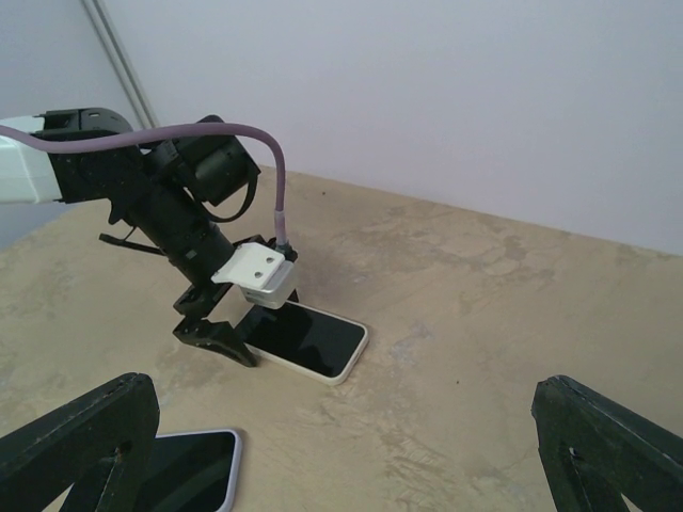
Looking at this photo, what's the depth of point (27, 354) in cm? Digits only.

52

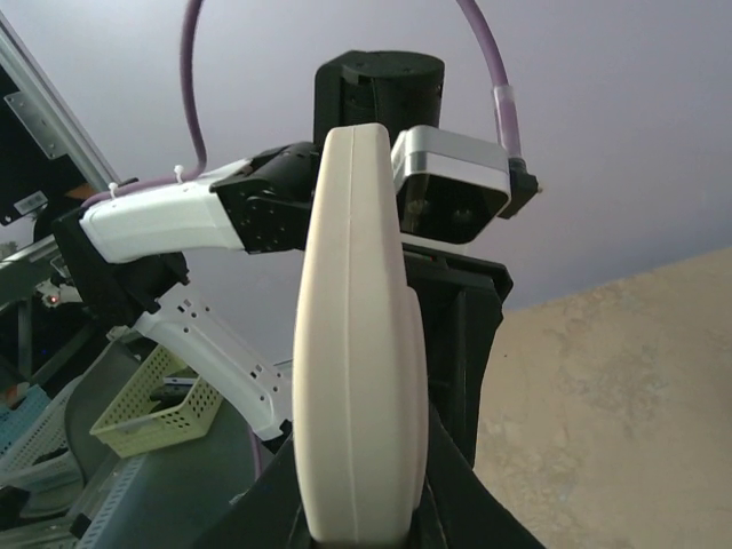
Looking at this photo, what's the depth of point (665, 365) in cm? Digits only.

53

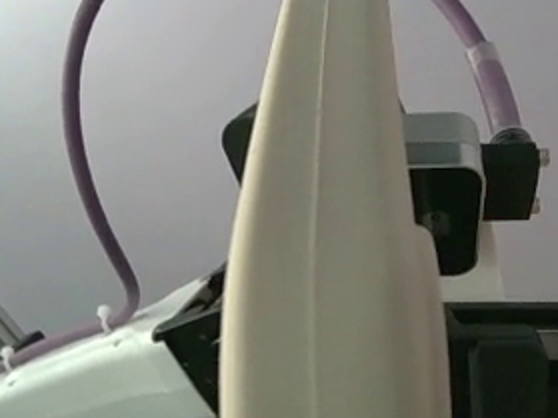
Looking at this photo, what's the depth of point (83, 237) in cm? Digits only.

80

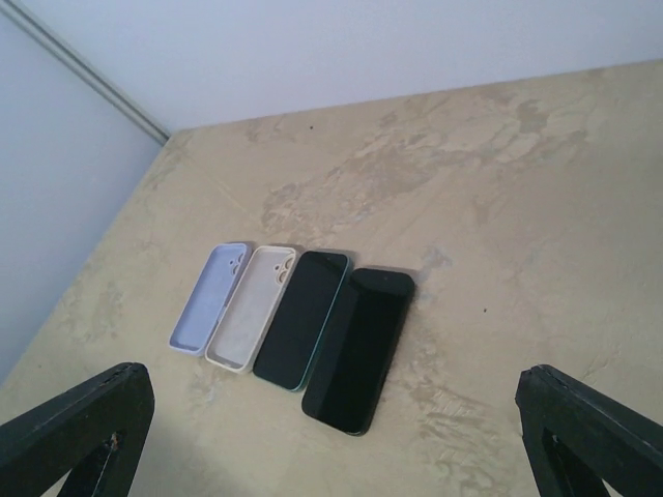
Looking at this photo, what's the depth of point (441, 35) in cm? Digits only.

43

